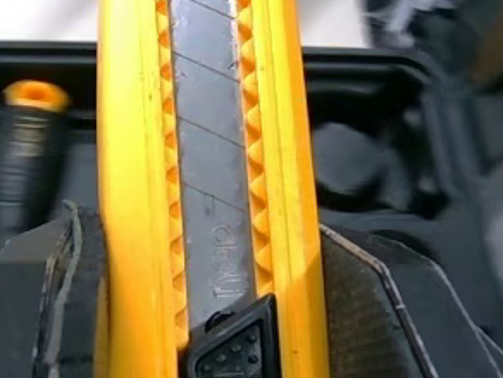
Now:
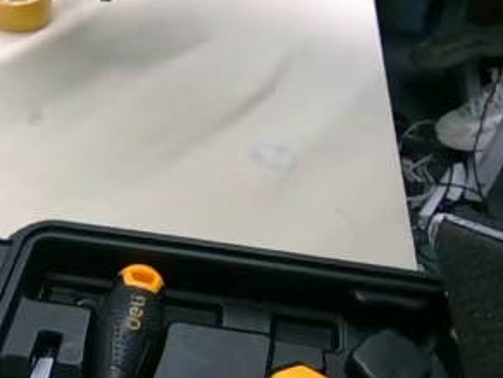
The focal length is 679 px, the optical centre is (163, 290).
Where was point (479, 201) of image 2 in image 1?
[451, 7]
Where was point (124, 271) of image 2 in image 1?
[10, 89]
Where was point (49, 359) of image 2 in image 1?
out of view
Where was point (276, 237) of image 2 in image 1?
hidden
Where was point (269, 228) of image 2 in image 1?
hidden
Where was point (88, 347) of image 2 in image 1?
out of view
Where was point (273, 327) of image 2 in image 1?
hidden
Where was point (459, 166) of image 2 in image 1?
out of view
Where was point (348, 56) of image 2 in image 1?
out of view
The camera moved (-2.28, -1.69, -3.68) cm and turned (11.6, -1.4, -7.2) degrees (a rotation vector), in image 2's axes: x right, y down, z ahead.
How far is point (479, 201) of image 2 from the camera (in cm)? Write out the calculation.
In image 1: (451, 7)
Lens distortion: small
With the camera's turn undone = (451, 7) rotated by (-11.6, 1.4, 7.2) degrees = (478, 192)
Disparity in y = 192 - 201 = -9 px, too small to triangulate
Estimated depth ≈ 136.2 cm
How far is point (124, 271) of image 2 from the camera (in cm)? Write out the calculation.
In image 1: (10, 89)
Lens distortion: small
With the camera's turn undone = (10, 89) rotated by (-11.6, 1.4, 7.2) degrees = (50, 217)
Disparity in x = 50 - 124 = -74 px
Pixels from centre = 50 - 163 = -113 px
Depth = (focal length · move right - pixels from centre · move ahead) / disparity = (679 · (-2.28) - (-113) · (-3.68)) / (-74) = (-1548.12 - 415.84) / (-74) = -1963.96 / (-74) = 26.5 cm
